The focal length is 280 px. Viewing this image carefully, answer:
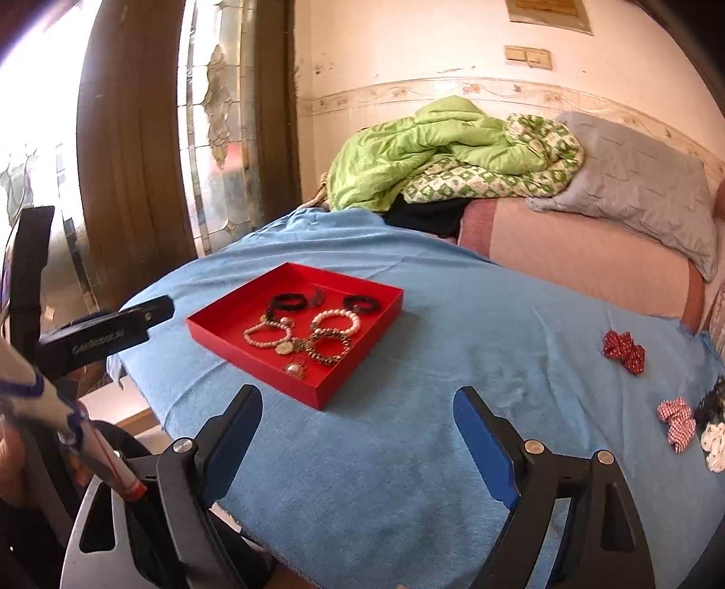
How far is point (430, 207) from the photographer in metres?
0.764

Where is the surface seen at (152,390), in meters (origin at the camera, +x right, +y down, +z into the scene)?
(-0.278, 0.107, 0.291)

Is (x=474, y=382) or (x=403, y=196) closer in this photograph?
(x=474, y=382)

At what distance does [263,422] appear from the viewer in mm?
255

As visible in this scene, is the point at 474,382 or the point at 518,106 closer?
the point at 474,382

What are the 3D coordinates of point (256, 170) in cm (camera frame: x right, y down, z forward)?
(-45.4, -63.6, 106.7)

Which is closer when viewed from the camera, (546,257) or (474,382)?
(474,382)

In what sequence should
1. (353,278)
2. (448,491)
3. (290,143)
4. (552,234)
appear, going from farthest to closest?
(290,143), (552,234), (353,278), (448,491)

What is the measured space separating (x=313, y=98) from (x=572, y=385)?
1.512 meters

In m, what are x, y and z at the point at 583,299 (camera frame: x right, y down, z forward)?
(0.515, -0.030, 0.478)

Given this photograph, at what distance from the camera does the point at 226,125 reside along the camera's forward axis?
864 millimetres

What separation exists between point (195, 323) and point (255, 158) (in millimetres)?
1003

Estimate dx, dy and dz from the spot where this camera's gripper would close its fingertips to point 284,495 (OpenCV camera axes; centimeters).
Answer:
(-6.3, 11.7, 6.1)

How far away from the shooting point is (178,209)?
841 millimetres

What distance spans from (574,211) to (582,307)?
26.3 centimetres

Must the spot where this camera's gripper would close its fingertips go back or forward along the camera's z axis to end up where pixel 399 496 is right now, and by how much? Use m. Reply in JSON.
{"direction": "forward", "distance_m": 0.060}

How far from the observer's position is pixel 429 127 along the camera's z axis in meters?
0.674

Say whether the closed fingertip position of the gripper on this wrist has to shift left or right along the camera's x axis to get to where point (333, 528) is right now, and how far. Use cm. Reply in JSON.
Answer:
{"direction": "left", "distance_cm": 2.0}

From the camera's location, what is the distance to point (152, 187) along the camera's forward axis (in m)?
0.722

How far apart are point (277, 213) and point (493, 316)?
3.732ft

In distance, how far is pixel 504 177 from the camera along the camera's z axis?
60.0cm

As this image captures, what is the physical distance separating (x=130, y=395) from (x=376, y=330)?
680 mm

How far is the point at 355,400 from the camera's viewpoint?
0.927 feet

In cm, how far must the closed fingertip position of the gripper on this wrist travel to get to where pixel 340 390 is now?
17.5

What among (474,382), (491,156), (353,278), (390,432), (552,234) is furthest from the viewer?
(491,156)

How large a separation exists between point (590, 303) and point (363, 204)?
2.267ft

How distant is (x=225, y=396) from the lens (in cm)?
28.2
